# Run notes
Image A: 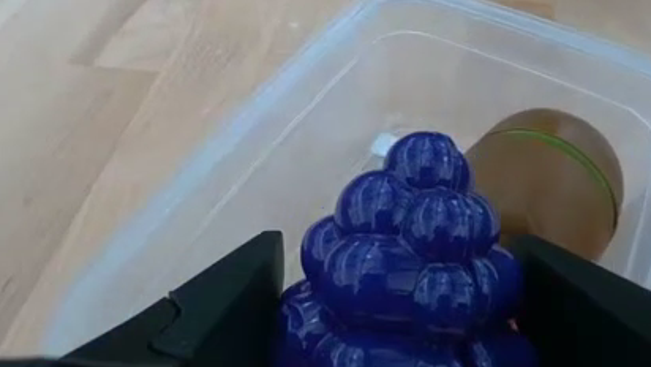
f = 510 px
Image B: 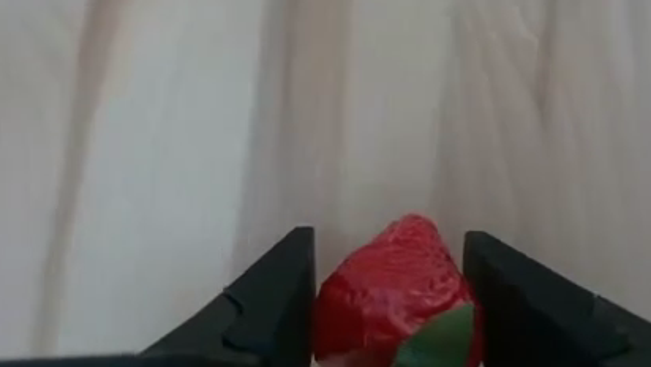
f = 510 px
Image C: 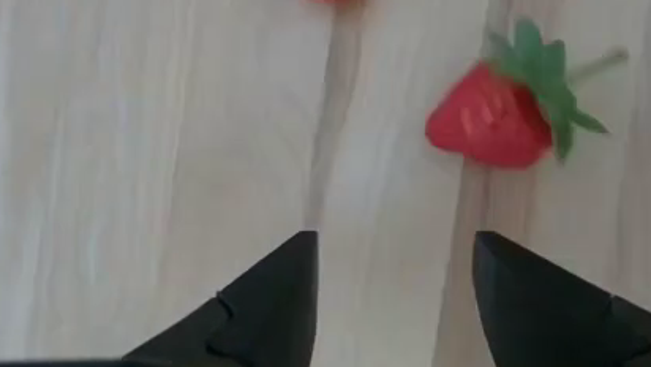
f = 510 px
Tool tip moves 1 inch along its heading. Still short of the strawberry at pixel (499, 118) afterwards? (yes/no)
Yes

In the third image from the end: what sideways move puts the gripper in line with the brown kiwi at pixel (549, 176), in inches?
It comes to 1.8 inches right.

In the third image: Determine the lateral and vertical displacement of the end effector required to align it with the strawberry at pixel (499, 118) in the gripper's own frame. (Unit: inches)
You'd go 1.3 inches right and 0.7 inches up.

